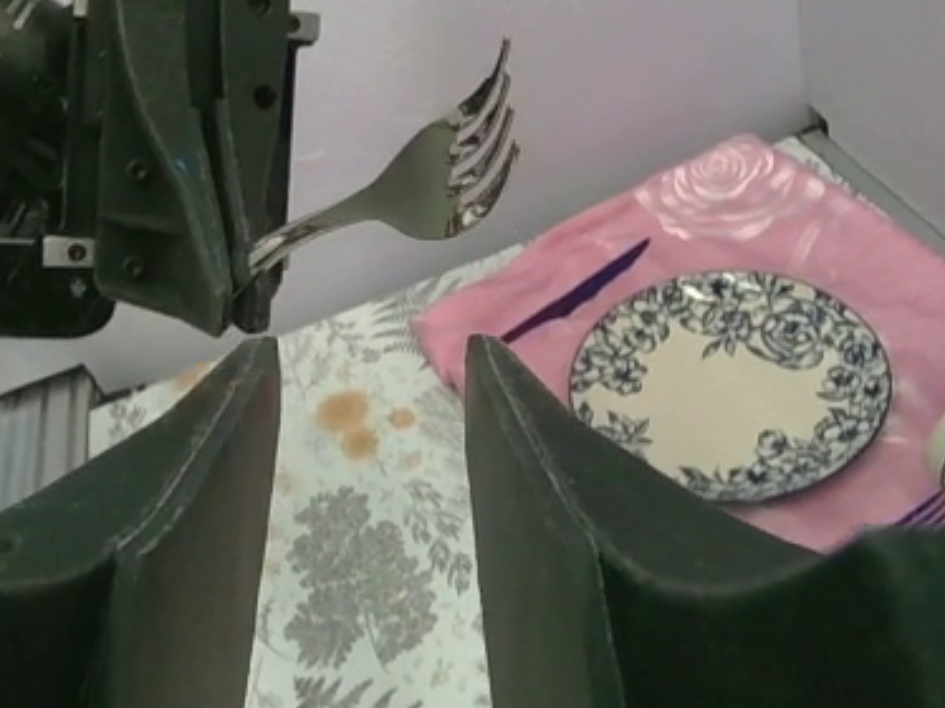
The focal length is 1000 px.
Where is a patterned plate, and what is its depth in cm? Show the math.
Pixel: (741, 378)
Endpoints: (621, 301), (854, 454)
Apparent size = sqrt((854 - 621)^2 + (454 - 301)^2) = 279 px
Actual size: about 20.9 cm
Depth = focal length * actual size / apparent size = 1000 * 20.9 / 279 = 74.9 cm
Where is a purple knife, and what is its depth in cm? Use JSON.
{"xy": [617, 264], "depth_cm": 84.9}
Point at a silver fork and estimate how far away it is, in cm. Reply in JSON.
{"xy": [438, 188], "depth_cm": 17.8}
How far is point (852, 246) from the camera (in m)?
0.76
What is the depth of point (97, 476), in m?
0.09
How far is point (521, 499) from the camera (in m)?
0.09
